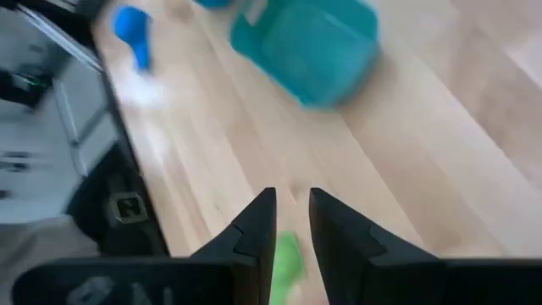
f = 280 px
Q: How far is the green cup at column 286, row 255 located from the point at column 231, row 141? Use metres.
A: 0.162 metres
Q: Would you say the point at column 290, row 224 or the point at column 180, row 90 is farther from the camera?
A: the point at column 180, row 90
Q: How far does the point at column 177, row 191 lie from the point of view of this shot? Use metres.
A: 0.423 metres
Q: The green cup at column 286, row 255 is how far from the camera? Use metres.
A: 0.302 metres
Q: Which object, the point at column 231, row 141 or the point at column 379, row 154, has more distance to the camera?
A: the point at column 231, row 141
Q: How far away from the viewer does the point at column 405, row 55 sit? Use metres.
A: 0.264 metres
